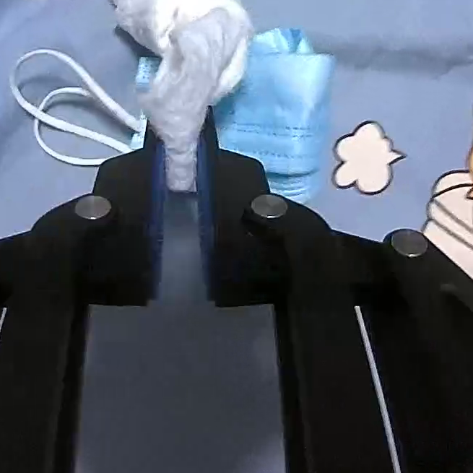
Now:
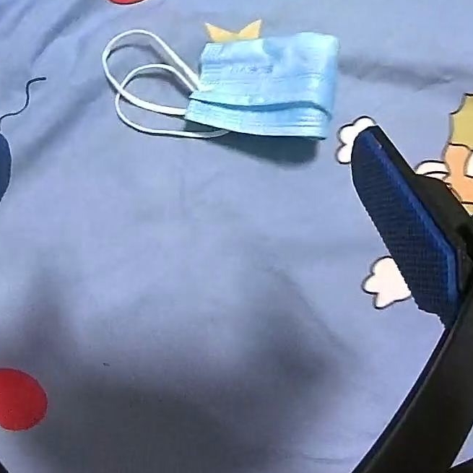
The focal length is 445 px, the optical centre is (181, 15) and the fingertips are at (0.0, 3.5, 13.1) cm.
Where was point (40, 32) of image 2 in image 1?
out of view
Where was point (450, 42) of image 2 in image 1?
[472, 9]
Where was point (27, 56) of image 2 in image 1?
out of view
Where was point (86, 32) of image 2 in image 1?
out of view
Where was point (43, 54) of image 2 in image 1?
out of view
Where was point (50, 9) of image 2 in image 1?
out of view
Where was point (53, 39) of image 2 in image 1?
out of view
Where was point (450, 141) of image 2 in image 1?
out of view
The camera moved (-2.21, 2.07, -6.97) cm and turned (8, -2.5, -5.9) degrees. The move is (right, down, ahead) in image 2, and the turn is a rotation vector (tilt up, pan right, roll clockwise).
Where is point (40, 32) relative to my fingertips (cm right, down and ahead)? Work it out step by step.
In image 1: out of view, so can't triangulate
Depth ≈ 25.9 cm
Right of the camera ≈ -8.5 cm
Down from the camera ≈ 1.0 cm
From the fingertips = (right, down, depth) − fingertips = (-8.5, 1.0, 25.9) − (0.0, 3.5, 13.1) = (-8.5, -2.5, 12.8) cm
Between the fingers? no
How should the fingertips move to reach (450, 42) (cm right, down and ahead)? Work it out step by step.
In image 1: (472, 9)
Lens distortion: significant, but it mostly cancels in the depth
Without the rotation = (472, 9) rotated by (-8, 2.5, 5.9) degrees = (500, 105)
Parallax in y = 105 − 42 = 63 px
Pixels from centre = 105 − 15 = 90 px
Depth = (focal length × move down − pixels from centre × move ahead) ÷ parallax = (445 × 2.07 − 90 × (-6.97)) ÷ 63 = (921.15 − (-627.3)) ÷ 63 = 1548.45 ÷ 63 = 24.6 cm
Right of the camera ≈ 17.2 cm
Down from the camera ≈ 1.7 cm
From the fingertips = (right, down, depth) − fingertips = (17.2, 1.7, 24.6) − (0.0, 3.5, 13.1) = (17.2, -1.8, 11.5) cm
Between the fingers? no
